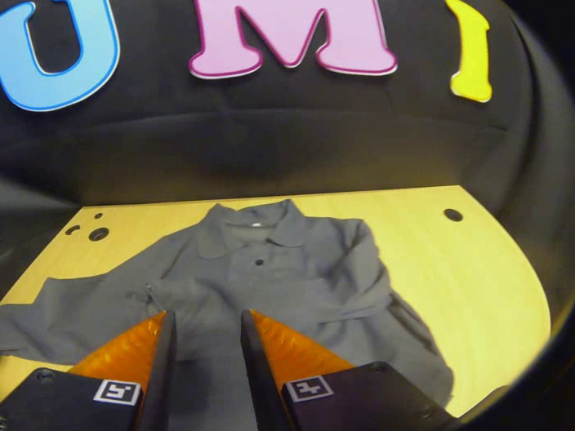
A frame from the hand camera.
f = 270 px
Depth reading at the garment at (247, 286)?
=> The garment at (247, 286) sits about 386 millimetres away.
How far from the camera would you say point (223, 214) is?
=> I'd estimate 525 millimetres.
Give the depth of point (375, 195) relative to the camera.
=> It's roughly 618 millimetres from the lens.
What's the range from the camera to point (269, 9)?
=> 273 millimetres, roughly.
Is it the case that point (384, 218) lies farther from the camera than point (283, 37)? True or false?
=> True
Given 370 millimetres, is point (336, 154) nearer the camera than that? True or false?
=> False
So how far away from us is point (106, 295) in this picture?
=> Approximately 325 millimetres.
